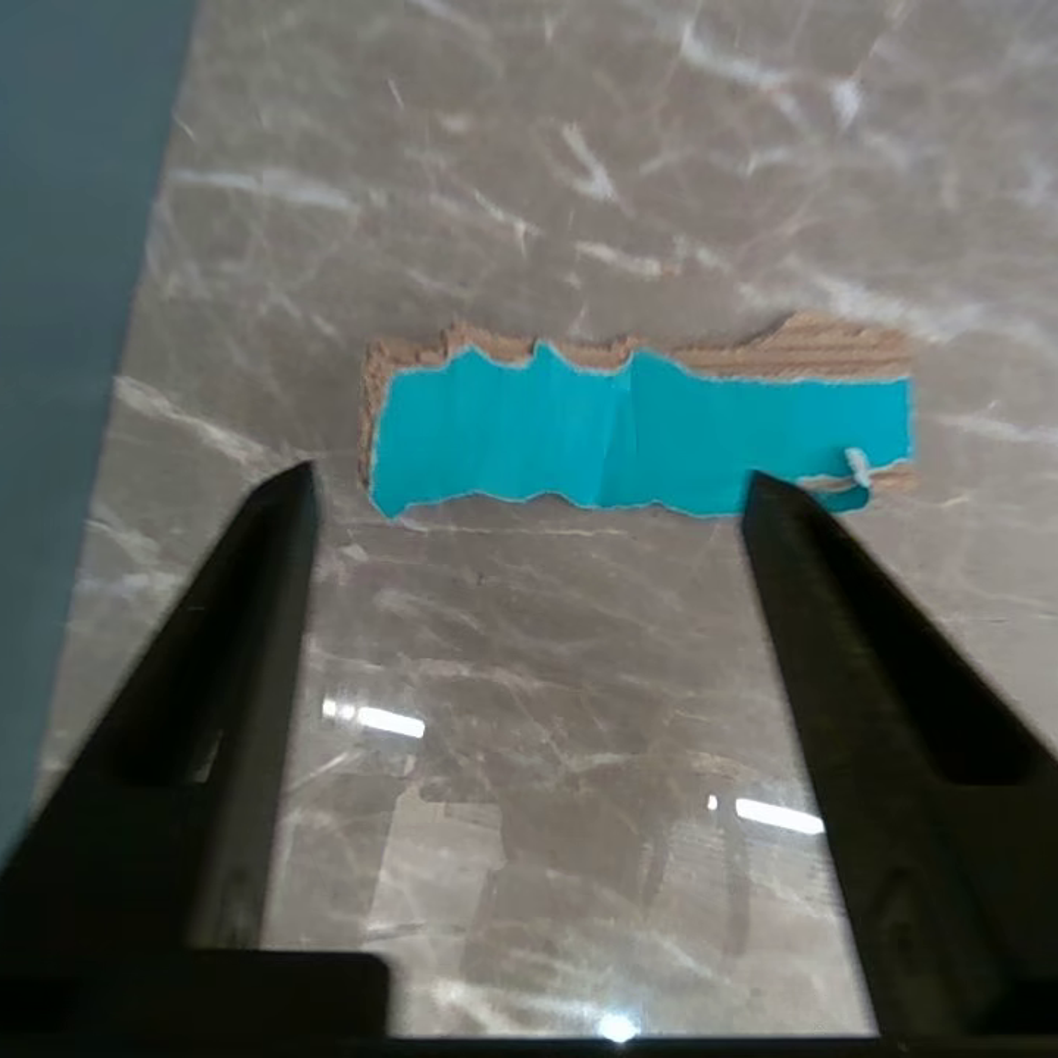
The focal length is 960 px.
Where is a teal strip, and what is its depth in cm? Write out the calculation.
Pixel: (644, 435)
Edge pixels: (640, 348), (640, 504)
Apparent size = 504 - 348 = 156 px
Actual size ≈ 3.6 cm
Depth = focal length * actual size / apparent size = 960 * 3.6 / 156 = 22.2 cm
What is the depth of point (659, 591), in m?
0.216
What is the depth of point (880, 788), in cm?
9.4
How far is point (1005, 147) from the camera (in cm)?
22.3
